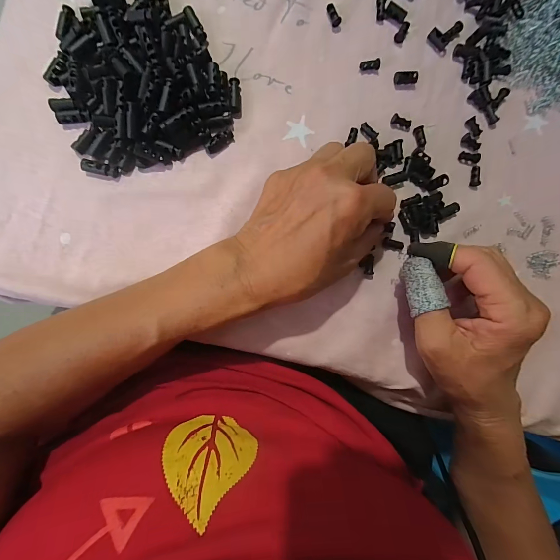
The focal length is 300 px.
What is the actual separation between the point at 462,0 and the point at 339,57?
0.413ft

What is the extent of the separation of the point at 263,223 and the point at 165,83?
13.3 centimetres

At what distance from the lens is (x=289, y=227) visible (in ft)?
0.60

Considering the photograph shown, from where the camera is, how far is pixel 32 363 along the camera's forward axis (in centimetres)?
17.9

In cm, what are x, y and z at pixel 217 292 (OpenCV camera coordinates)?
(-3.8, 0.8, 18.5)

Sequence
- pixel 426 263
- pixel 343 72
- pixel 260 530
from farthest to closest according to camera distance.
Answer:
pixel 343 72 > pixel 426 263 > pixel 260 530

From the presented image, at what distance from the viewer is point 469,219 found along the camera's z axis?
26.6 cm

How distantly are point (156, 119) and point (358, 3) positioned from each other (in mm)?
201

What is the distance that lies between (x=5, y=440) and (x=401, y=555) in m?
0.23

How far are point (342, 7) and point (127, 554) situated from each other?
15.26 inches

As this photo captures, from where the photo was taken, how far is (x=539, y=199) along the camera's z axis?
10.70 inches

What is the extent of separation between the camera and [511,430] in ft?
0.72

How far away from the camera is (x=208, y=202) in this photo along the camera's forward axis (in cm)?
24.2

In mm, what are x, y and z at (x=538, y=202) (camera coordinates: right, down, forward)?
(233, -70, 272)

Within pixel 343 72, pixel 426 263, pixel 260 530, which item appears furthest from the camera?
pixel 343 72

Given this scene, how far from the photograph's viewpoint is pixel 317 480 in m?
0.17

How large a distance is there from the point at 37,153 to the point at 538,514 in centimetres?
47.1

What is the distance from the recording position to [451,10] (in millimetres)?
267

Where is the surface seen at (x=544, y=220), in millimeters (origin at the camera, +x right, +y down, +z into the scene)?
(238, -53, 272)

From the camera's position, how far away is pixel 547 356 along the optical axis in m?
0.26

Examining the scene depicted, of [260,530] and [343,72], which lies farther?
[343,72]

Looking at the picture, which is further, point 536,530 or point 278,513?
point 536,530
